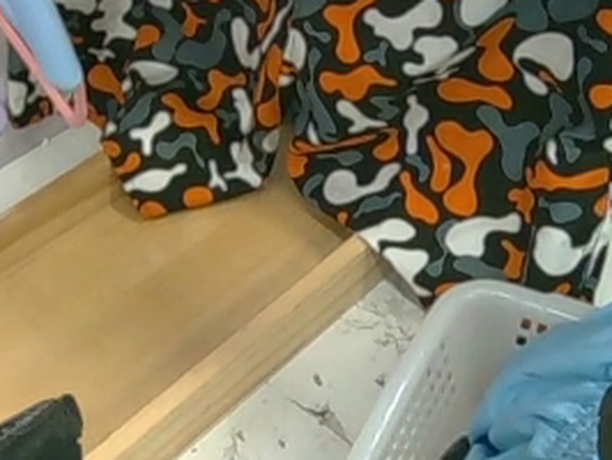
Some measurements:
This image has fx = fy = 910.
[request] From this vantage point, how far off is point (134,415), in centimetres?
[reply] Around 62.3 cm.
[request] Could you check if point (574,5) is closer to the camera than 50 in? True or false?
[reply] True.
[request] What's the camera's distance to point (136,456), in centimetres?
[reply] Around 56.7 cm.
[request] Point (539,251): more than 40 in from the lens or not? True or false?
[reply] False.
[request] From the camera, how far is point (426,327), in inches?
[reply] Around 21.1 in.
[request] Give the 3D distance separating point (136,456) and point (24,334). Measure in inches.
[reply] Around 6.5 in.
